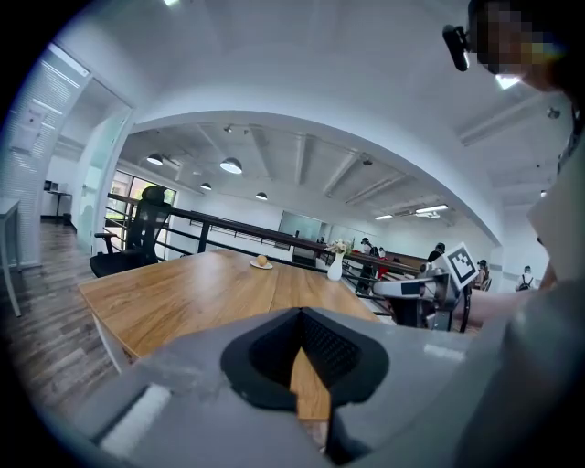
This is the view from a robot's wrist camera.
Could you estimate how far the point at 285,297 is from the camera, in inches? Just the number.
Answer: 22.5
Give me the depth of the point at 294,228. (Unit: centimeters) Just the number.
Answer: 659.1
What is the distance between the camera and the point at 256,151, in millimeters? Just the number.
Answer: 4407
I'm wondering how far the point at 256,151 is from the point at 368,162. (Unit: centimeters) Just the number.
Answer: 384.5
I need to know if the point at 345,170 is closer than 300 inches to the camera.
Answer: Yes.
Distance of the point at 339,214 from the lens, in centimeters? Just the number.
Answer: 650.0
